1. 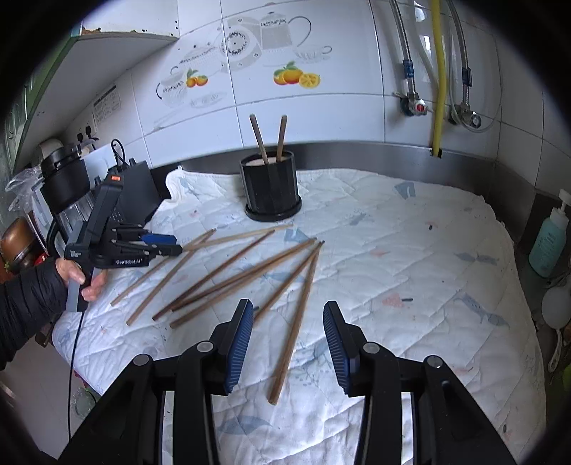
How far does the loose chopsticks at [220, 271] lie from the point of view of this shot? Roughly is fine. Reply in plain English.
The distance from the camera to the loose chopsticks at [220, 271] is 31 centimeters.
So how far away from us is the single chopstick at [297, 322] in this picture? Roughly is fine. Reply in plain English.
Relative to the camera, the single chopstick at [297, 322] sits at a depth of 22 centimeters.
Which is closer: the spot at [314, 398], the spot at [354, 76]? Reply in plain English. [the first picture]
Between the spot at [314, 398] and the spot at [354, 76], the lens is nearest to the spot at [314, 398].
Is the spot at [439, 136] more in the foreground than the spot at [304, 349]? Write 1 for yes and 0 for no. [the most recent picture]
0
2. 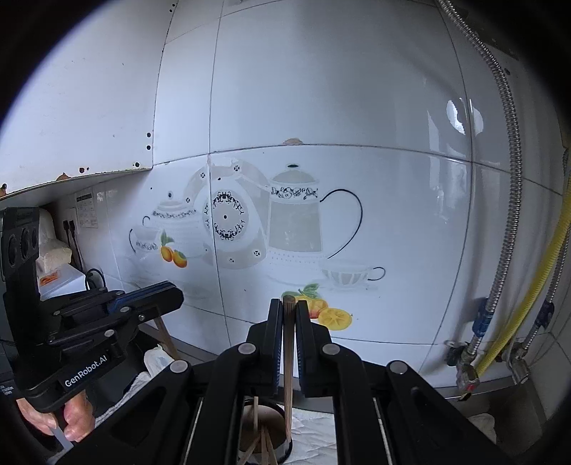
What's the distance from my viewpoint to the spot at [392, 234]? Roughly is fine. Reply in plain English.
Measured from the camera, the spot at [392, 234] is 23 centimeters away.
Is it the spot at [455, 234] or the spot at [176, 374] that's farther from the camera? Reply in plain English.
Of the pair the spot at [455, 234] and the spot at [176, 374], the one farther out is the spot at [455, 234].
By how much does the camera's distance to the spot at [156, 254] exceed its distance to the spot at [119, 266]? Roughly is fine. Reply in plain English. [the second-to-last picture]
The difference in camera distance, the spot at [156, 254] minus the spot at [119, 266], is 6 centimeters.
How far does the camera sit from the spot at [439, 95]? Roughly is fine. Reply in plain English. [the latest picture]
In camera coordinates, the spot at [439, 95] has a depth of 16 centimeters.
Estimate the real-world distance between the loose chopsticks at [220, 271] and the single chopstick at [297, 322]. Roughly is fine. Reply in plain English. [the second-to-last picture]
In the real scene, the loose chopsticks at [220, 271] and the single chopstick at [297, 322] are separated by 14 centimeters, point to point.
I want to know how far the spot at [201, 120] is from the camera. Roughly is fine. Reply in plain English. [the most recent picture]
The z-distance from the camera to the spot at [201, 120] is 25 centimeters.
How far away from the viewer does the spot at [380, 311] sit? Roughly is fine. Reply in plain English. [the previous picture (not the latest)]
The camera's distance to the spot at [380, 311] comes out to 22 centimeters.
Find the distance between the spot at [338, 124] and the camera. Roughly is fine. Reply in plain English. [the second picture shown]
Measured from the camera, the spot at [338, 124] is 21 centimeters away.
